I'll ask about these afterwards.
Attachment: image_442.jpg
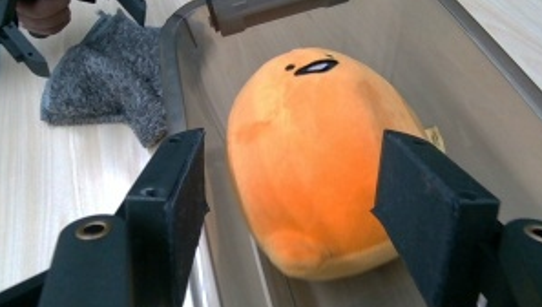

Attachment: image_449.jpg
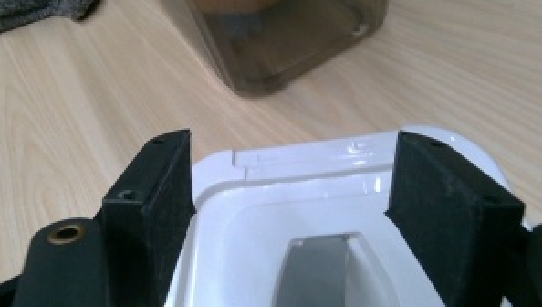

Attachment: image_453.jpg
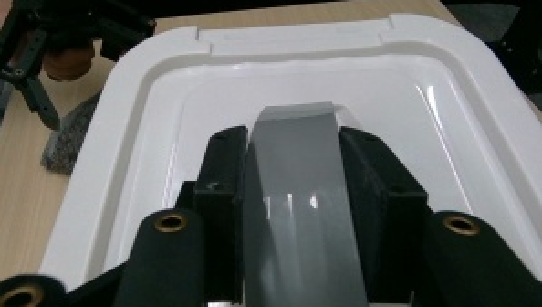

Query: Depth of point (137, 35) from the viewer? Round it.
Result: Approx. 35cm
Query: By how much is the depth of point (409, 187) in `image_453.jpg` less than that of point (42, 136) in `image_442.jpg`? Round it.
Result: 30cm
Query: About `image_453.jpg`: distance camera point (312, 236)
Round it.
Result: Approx. 8cm
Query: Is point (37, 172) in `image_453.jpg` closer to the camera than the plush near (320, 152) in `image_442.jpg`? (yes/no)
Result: No
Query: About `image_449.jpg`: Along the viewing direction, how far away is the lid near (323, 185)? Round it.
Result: Approx. 21cm
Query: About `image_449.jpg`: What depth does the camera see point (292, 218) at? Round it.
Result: Approx. 19cm
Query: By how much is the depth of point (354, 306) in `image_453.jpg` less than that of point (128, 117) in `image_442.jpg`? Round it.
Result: 28cm
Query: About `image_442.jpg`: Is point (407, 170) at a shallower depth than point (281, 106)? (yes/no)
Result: Yes
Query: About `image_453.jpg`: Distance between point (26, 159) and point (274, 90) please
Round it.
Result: Approx. 34cm
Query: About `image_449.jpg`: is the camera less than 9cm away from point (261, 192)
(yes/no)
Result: No
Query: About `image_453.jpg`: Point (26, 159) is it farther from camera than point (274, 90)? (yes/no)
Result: Yes
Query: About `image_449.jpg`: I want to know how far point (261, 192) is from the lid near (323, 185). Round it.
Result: Approx. 3cm
